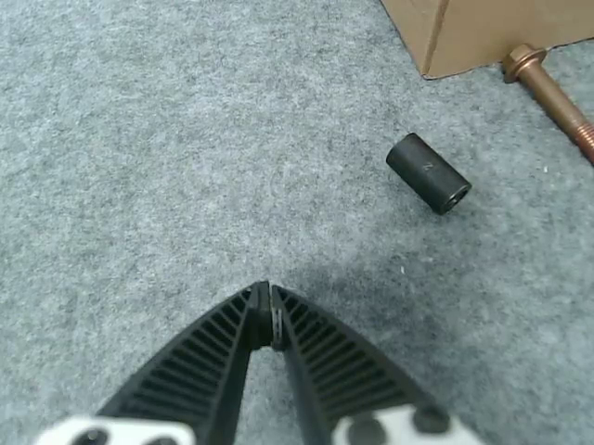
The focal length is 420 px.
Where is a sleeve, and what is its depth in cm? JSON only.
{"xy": [429, 171], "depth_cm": 17.4}
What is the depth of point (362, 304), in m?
0.169
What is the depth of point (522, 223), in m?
0.179
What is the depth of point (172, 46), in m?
0.236
